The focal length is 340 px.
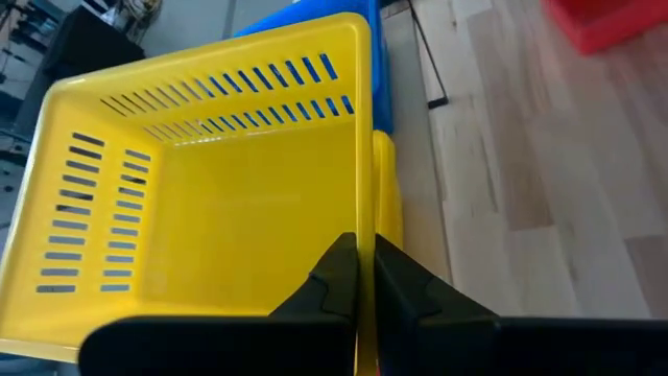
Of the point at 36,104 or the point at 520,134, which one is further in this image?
the point at 36,104

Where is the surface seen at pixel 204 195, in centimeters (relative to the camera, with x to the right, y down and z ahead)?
(-7.5, 0.3, 19.2)

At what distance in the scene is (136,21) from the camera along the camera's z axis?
10.664 ft

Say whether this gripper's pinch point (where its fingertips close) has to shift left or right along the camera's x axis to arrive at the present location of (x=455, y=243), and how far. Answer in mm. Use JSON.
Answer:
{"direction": "right", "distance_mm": 112}

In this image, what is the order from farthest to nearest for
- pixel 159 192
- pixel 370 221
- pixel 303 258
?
pixel 159 192 → pixel 303 258 → pixel 370 221

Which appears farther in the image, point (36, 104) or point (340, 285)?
point (36, 104)

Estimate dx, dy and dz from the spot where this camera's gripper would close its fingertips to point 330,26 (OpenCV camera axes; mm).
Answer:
(-12, -80, 15)

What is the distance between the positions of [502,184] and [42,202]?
36.2 centimetres

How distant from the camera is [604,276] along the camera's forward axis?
0.912ft

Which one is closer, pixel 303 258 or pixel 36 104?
pixel 303 258

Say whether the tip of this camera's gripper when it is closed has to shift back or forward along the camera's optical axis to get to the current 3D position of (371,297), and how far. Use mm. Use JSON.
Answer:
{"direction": "back", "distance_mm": 21}

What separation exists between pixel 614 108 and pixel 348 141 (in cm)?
30.1

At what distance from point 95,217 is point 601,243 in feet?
1.227

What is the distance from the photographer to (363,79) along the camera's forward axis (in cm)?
10.7

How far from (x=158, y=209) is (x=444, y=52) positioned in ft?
1.286

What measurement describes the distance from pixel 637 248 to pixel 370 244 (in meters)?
0.301

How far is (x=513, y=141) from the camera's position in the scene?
13.94 inches

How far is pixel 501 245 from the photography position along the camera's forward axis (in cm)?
32.5

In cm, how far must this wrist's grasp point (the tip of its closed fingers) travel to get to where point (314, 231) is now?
5.9

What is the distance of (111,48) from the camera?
2833mm

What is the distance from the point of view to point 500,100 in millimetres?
377

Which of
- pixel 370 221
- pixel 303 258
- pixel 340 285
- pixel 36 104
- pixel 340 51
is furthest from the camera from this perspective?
pixel 36 104

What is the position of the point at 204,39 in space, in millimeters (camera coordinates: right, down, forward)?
(-1041, -1196, 2641)

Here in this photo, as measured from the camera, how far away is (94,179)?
0.183 meters

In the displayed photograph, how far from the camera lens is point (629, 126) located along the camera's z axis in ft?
1.003

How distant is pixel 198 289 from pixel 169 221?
1.80 inches

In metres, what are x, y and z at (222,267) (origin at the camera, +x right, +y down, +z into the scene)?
(-0.059, 0.040, 0.176)
